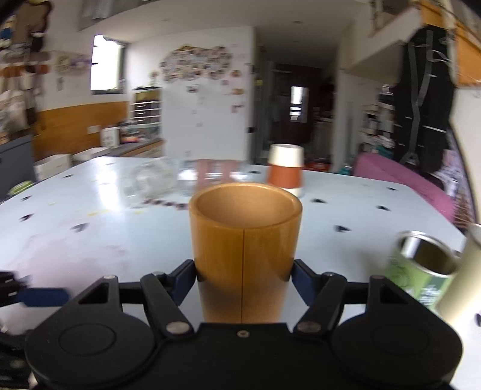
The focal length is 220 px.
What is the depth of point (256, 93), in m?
2.581
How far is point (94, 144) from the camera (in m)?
2.040
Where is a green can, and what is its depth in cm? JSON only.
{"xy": [413, 268], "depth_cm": 13.8}
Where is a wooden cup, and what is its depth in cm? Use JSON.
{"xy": [239, 270], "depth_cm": 10.1}
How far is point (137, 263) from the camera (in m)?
0.247
